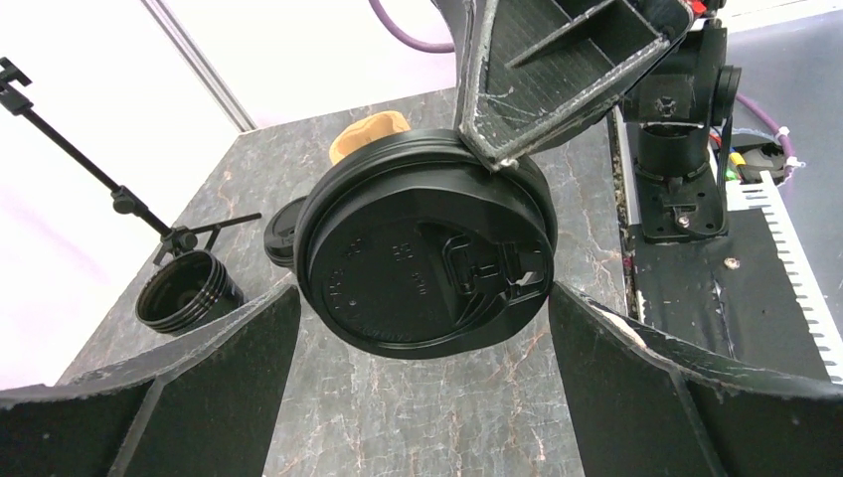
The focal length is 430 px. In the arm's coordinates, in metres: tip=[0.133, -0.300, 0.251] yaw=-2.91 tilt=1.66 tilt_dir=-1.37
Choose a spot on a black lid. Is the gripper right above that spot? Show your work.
Black lid: at (398, 269)
Where the gripper would land: (422, 293)
Gap right in the image ≈ 0.000 m
Gap up in the image ≈ -0.004 m
Image right, in the arm's axes = (cos(yaw), sin(yaw)) = (cos(-2.91), sin(-2.91)) = (-0.973, -0.230)
Image up, in the arm's axes = (-sin(yaw), cos(yaw)) = (0.230, -0.973)
Move = gap right · image right + gap up · image up = 0.000 · (-0.973, -0.230) + (-0.004) · (0.230, -0.973) = (-0.001, 0.004) m
Target = tip + move = (0.133, -0.300) + (-0.001, 0.004) = (0.132, -0.296) m
Distance to move = √((-0.001)² + 0.004²) = 0.004 m
Lined up (within 0.02 m)? 0.004 < 0.02, so yes
